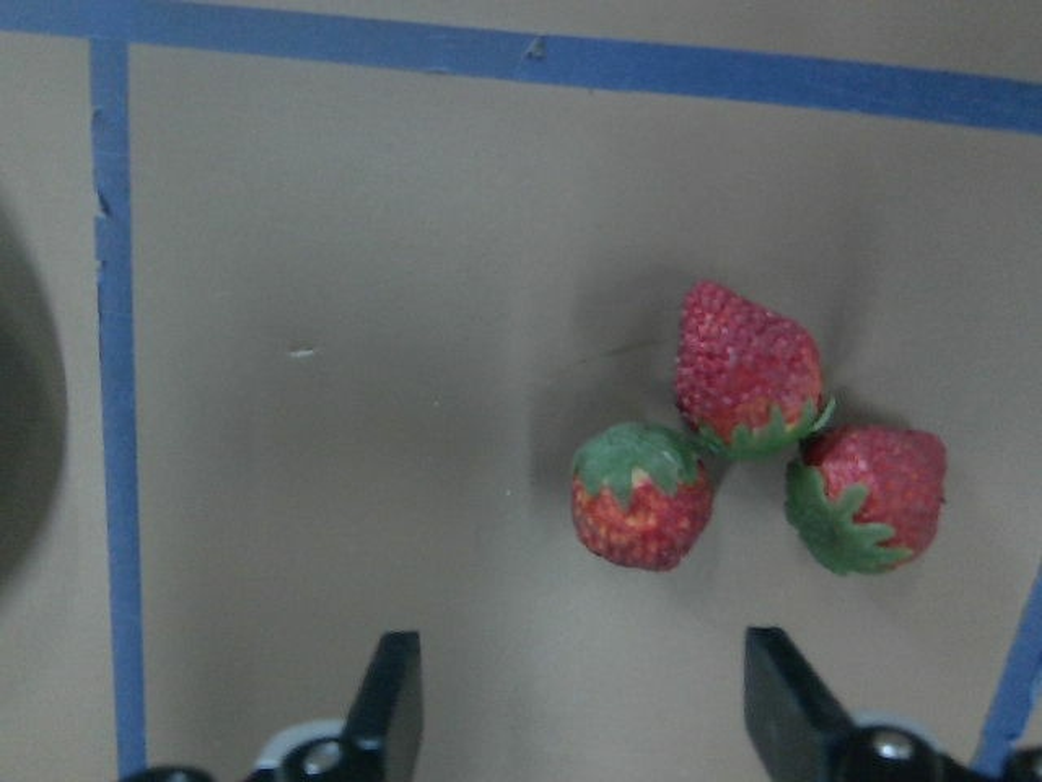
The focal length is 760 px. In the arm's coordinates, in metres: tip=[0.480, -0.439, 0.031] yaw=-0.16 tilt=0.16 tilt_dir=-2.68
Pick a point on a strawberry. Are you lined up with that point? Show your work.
Strawberry: pixel (866, 484)
Spot straight below the gripper: (590, 588)
Offset right in the image ≈ 0.058 m
Offset up in the image ≈ 0.039 m
Image right, in the arm's axes = (cos(yaw), sin(yaw)) = (cos(-0.16), sin(-0.16)) = (0.987, -0.159)
Image up, in the arm's axes = (-sin(yaw), cos(yaw)) = (0.159, 0.987)
Move = offset right * image right + offset up * image up = 0.058 * (0.987, -0.159) + 0.039 * (0.159, 0.987) = (0.063, 0.029) m
Goal = tip + move = (0.480, -0.439) + (0.063, 0.029) = (0.543, -0.410) m
Distance to move = sqrt(0.063^2 + 0.029^2) = 0.069 m
Lined up (within 0.02 m)? 0.069 >= 0.02, so no
